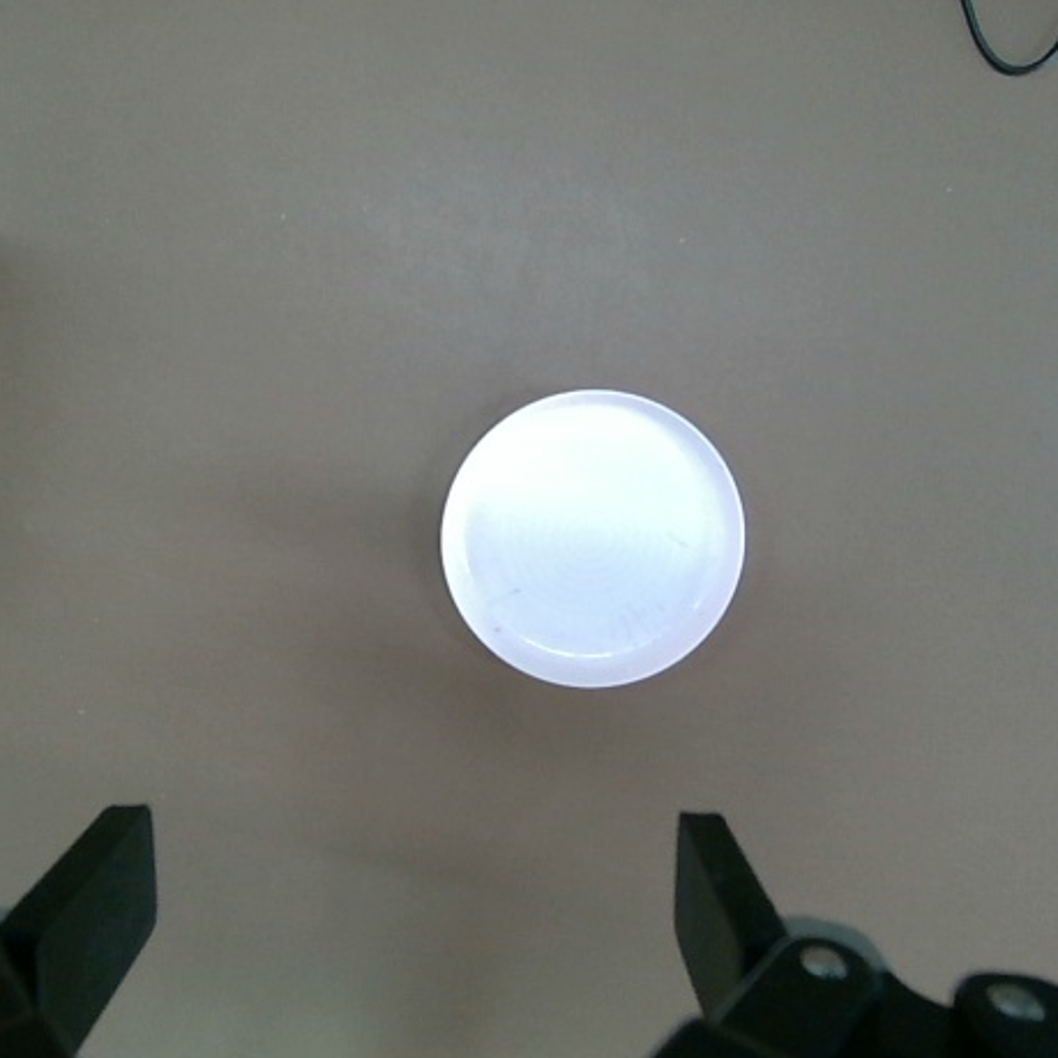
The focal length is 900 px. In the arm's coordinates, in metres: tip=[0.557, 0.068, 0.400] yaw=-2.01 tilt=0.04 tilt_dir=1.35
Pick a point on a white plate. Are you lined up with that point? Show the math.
White plate: at (593, 538)
Spot straight below the gripper: (485, 524)
Offset right in the image ≈ 0.067 m
Offset up in the image ≈ -0.011 m
Image right, in the arm's axes = (cos(yaw), sin(yaw)) = (cos(-2.01), sin(-2.01)) = (-0.425, -0.905)
Image up, in the arm's axes = (-sin(yaw), cos(yaw)) = (0.905, -0.425)
Move = offset right × image right + offset up × image up = 0.067 × (-0.425, -0.905) + (-0.011) × (0.905, -0.425) = (-0.038, -0.056) m
Goal = tip + move = (0.557, 0.068) + (-0.038, -0.056) = (0.519, 0.012) m
Distance to move = √((-0.038)² + (-0.056)²) = 0.068 m
Lined up (within 0.02 m)? 0.068 ≥ 0.02, so no
